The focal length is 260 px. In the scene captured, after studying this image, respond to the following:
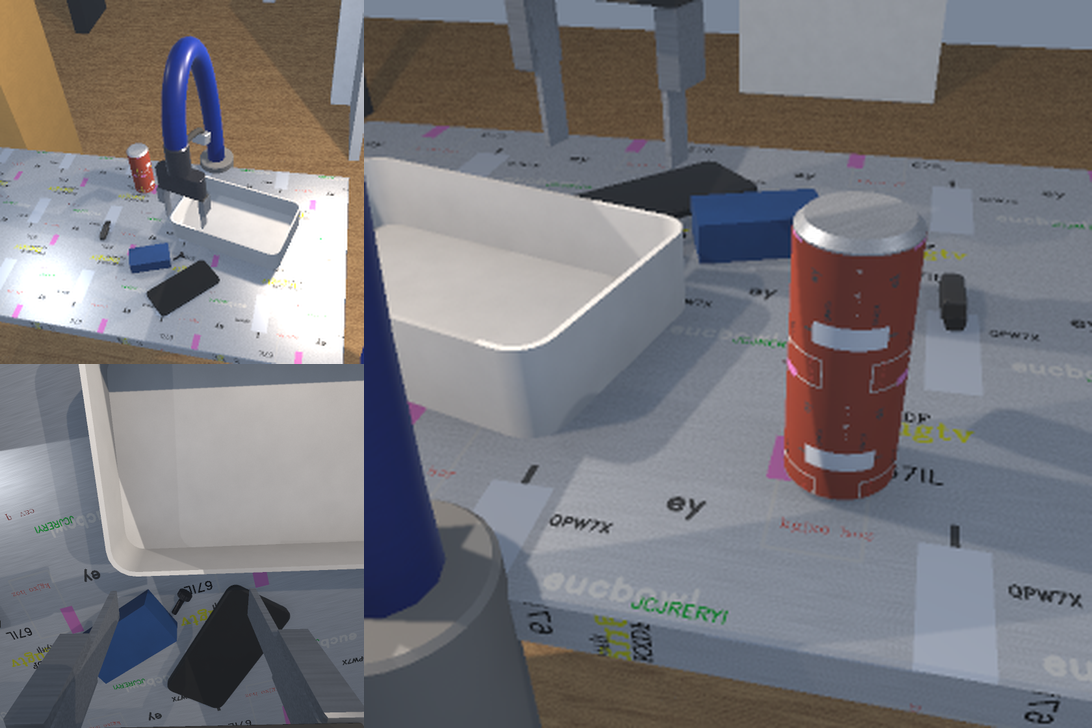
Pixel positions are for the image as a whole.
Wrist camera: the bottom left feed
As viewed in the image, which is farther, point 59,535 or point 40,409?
point 59,535

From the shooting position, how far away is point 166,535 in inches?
9.60

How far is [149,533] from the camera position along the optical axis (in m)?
0.24

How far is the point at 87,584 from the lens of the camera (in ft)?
0.87

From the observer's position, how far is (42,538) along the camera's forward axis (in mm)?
248

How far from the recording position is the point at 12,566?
258 millimetres

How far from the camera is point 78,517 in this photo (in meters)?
0.24

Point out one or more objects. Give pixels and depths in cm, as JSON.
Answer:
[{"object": "phone", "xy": [222, 650], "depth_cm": 28.1}, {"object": "block", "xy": [137, 635], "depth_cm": 24.9}, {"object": "bin", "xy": [228, 466], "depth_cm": 22.3}, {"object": "bolt", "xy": [182, 597], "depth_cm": 25.3}]

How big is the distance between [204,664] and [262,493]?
19.0 cm

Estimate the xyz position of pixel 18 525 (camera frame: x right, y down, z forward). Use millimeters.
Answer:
(-152, -19, 244)

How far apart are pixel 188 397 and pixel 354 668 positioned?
33.1cm

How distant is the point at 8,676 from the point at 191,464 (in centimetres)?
31.4

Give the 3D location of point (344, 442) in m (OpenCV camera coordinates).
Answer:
(0.134, -0.085, 0.216)

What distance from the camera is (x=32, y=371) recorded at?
203 mm

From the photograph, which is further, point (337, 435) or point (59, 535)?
point (59, 535)

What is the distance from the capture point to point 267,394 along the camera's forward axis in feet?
0.67

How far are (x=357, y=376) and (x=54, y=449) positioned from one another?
247 millimetres

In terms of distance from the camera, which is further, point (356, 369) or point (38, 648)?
point (38, 648)
